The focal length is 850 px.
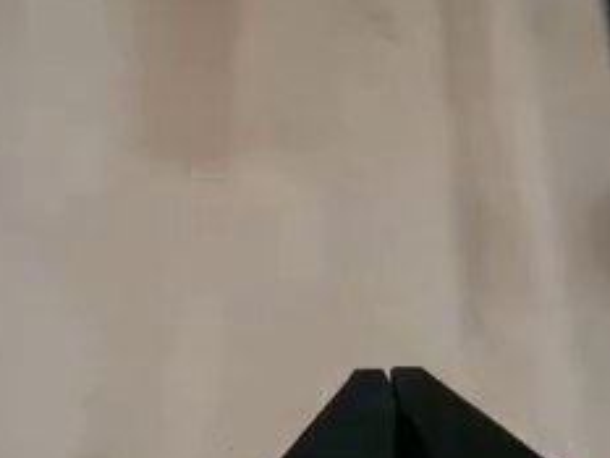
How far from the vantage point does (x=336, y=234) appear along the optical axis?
34.7cm

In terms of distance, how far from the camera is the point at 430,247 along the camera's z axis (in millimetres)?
358

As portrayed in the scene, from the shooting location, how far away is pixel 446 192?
1.225 ft

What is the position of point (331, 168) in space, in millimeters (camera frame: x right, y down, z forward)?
(11, -25, 361)

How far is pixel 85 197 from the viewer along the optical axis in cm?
32.1

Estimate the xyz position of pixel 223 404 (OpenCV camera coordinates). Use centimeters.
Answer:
(-2.9, 6.3, 30.2)

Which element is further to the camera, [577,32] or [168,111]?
[577,32]

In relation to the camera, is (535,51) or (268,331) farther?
(535,51)

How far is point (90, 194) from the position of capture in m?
0.32

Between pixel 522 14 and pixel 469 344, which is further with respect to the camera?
pixel 522 14

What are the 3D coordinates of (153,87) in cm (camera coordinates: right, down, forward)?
(-6.3, -5.8, 35.2)

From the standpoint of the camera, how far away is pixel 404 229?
1.176 feet

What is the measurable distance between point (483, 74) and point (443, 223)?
89 millimetres

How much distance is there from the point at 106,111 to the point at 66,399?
0.389 ft

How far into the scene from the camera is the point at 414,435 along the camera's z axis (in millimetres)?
85

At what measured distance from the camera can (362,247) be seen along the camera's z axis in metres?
0.35

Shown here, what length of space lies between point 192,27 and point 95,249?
0.378 ft

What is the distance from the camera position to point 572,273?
0.38 m

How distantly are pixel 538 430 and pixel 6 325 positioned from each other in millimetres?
208

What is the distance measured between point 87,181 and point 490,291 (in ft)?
0.56
